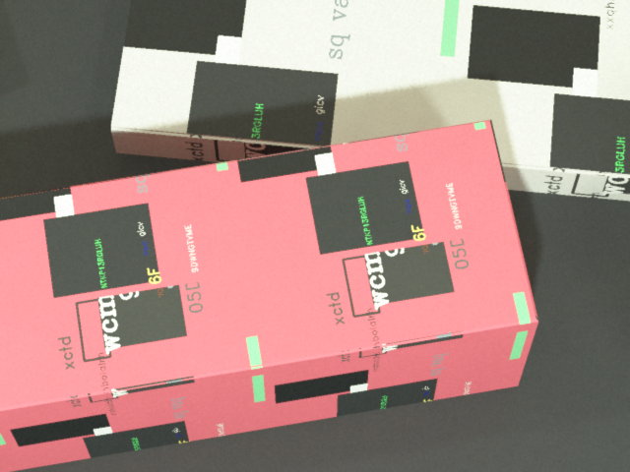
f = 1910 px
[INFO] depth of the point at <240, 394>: 63.2 cm
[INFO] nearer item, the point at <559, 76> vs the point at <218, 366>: the point at <218, 366>
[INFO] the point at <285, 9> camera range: 71.4 cm
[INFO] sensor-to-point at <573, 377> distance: 68.1 cm
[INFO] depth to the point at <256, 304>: 61.8 cm
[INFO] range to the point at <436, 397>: 67.5 cm
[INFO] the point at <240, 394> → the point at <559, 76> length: 17.5 cm
